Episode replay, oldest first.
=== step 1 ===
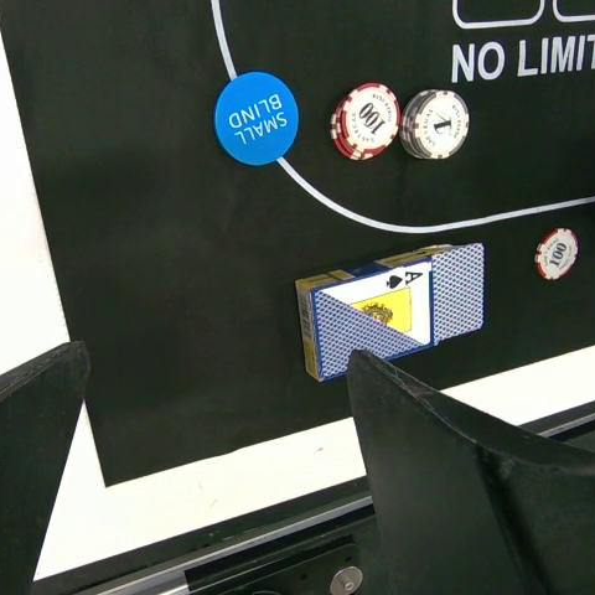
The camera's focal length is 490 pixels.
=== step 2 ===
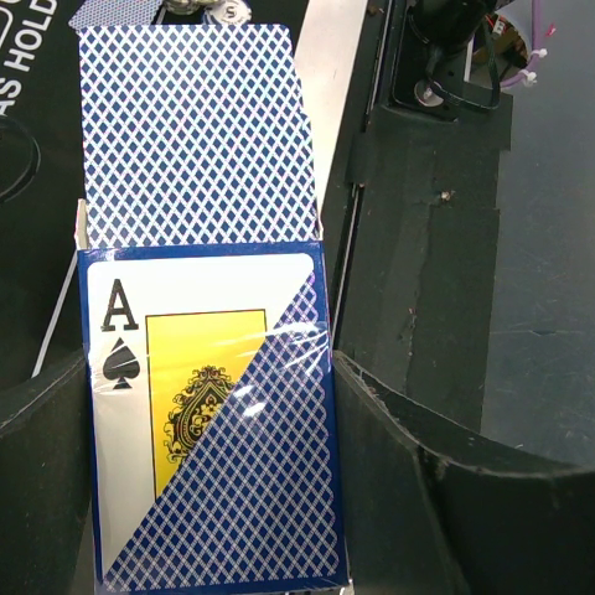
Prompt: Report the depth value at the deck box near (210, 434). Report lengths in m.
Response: 0.122

